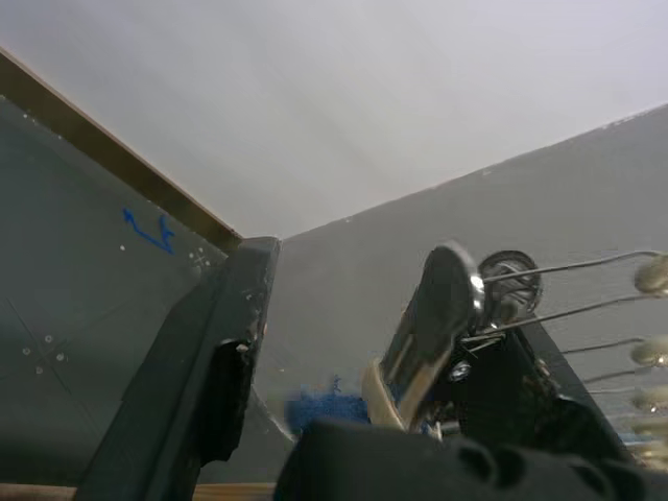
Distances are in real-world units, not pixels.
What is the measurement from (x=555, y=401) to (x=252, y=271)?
0.05 m

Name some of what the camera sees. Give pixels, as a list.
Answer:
- clip (438, 314)

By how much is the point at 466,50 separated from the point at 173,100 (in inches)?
19.52

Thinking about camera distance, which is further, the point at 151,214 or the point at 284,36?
the point at 151,214

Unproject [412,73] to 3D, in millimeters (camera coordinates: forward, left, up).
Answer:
(648, -126, 290)

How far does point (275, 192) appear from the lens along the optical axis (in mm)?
868

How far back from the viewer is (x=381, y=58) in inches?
24.69

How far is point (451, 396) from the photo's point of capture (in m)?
0.07

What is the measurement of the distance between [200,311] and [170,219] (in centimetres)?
89.2

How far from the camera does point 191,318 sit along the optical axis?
0.07 metres

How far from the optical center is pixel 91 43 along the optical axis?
61.7 centimetres

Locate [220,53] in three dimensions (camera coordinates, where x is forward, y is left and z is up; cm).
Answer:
(63.3, 18.0, 31.5)

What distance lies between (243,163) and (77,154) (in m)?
0.31

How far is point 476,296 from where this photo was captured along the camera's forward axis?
0.244 feet

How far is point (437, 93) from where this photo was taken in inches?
26.76

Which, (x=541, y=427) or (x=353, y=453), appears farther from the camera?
(x=541, y=427)

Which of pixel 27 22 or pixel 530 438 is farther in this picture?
pixel 27 22

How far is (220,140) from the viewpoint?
769 mm
